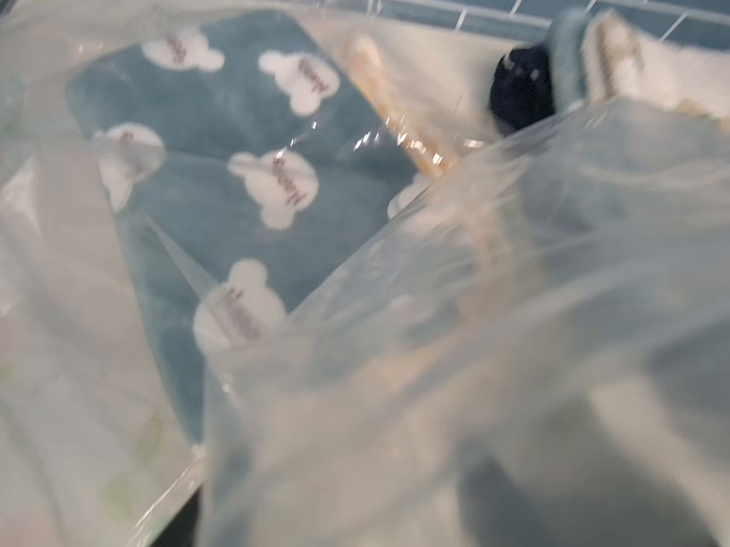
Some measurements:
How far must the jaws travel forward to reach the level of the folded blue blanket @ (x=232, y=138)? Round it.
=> 10 inches
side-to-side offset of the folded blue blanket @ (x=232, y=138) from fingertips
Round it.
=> left by 4 inches
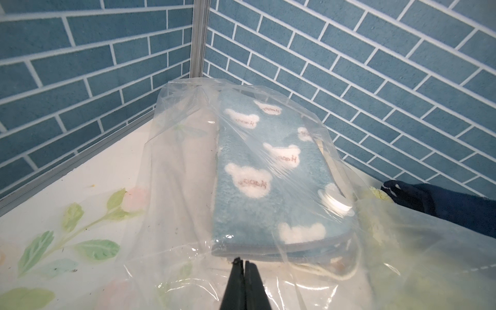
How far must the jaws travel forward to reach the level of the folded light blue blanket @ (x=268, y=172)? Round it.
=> 7 inches
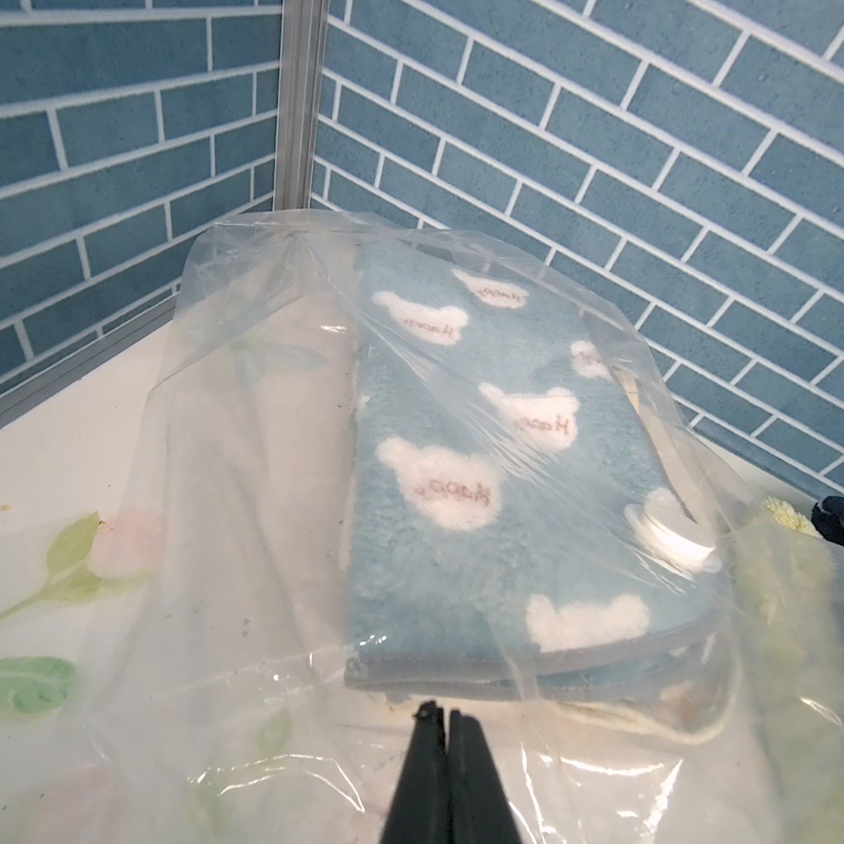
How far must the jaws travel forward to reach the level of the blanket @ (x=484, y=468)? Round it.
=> 7 inches
